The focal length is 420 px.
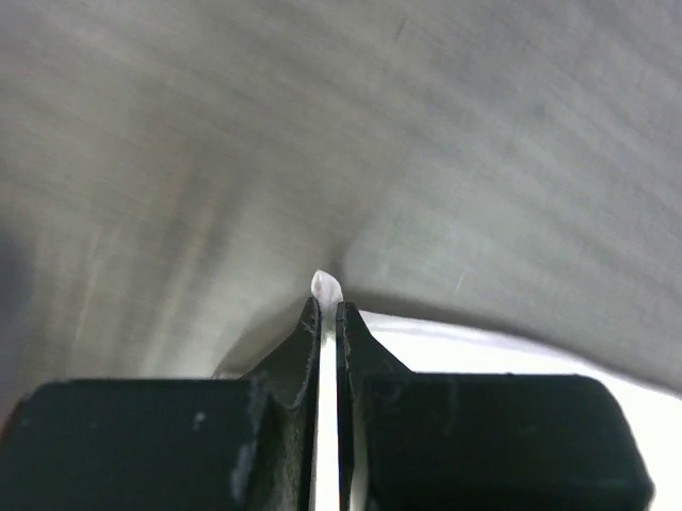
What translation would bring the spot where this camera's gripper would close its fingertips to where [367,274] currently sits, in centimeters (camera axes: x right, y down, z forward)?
(1.3, -1.2, 0.9)

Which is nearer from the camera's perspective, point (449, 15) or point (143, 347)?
point (449, 15)

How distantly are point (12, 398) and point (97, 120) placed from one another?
139 mm

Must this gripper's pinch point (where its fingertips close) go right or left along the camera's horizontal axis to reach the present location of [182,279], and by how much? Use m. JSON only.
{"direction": "left", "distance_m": 0.057}

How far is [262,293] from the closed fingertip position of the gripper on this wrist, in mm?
30

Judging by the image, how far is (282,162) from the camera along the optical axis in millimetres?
136

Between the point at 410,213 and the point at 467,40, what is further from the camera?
the point at 410,213

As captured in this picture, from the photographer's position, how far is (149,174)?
0.136 m

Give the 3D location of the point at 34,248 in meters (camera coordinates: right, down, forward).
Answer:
(-0.110, -0.003, 0.149)

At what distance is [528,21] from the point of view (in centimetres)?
11.7

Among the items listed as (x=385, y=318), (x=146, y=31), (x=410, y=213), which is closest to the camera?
(x=146, y=31)

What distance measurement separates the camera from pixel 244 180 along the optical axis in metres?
0.139

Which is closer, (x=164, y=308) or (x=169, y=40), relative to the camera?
(x=169, y=40)

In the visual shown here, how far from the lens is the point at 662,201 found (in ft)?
0.479

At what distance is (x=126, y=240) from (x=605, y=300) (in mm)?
186

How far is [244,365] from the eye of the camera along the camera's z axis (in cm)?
18.0

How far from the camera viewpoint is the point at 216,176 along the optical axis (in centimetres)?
13.8

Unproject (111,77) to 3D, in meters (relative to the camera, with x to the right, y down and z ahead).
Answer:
(-0.068, -0.053, 0.122)

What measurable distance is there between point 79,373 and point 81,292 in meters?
0.044

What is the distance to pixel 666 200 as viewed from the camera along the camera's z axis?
14.6cm

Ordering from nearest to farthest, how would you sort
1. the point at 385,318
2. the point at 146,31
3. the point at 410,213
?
1. the point at 146,31
2. the point at 410,213
3. the point at 385,318

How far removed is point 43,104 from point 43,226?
0.043m

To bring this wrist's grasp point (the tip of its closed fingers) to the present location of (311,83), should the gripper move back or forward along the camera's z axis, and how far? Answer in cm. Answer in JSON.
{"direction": "back", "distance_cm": 2.5}

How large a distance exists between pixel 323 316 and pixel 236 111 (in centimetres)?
6.8

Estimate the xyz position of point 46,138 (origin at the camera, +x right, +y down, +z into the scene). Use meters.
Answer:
(-0.093, -0.037, 0.130)

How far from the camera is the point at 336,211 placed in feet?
0.475

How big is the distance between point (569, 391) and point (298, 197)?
0.118 m
